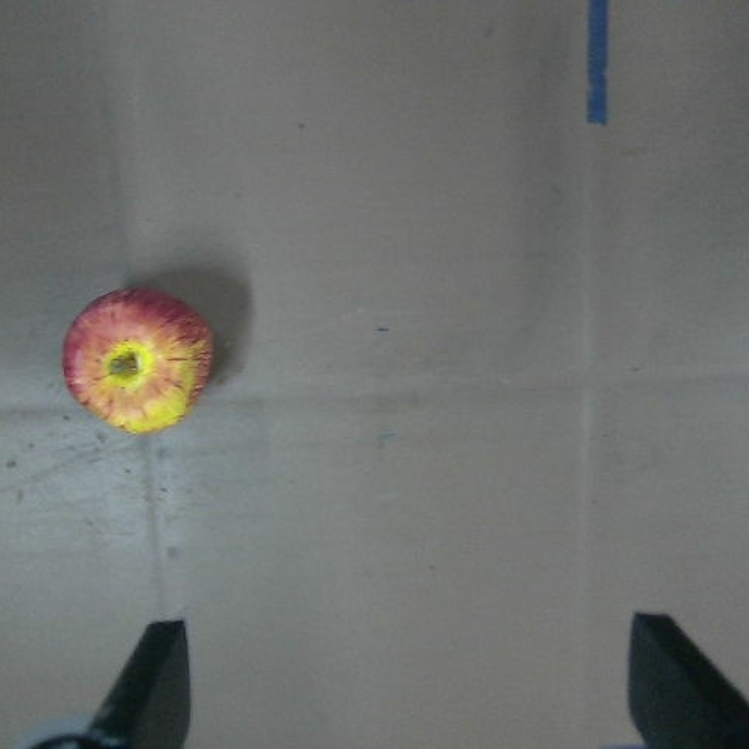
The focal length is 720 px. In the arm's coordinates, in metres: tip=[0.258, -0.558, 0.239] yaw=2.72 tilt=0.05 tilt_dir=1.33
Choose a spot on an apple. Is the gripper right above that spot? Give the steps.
Apple: pixel (138, 347)
Going straight down, the gripper lands at: (371, 419)
Error right in the image: about -0.107 m
Error up in the image: about 0.048 m
Image right, in the arm's axes = (cos(yaw), sin(yaw)) = (cos(2.72), sin(2.72)) = (-0.912, 0.409)
Image up, in the arm's axes = (-sin(yaw), cos(yaw)) = (-0.409, -0.912)
Move = error right * image right + error up * image up = -0.107 * (-0.912, 0.409) + 0.048 * (-0.409, -0.912) = (0.078, -0.088) m
New position = tip + move = (0.258, -0.558) + (0.078, -0.088) = (0.336, -0.646) m
Length of the move = sqrt(0.078^2 + (-0.088)^2) = 0.118 m
Lined up (within 0.02 m)? 0.118 >= 0.02, so no
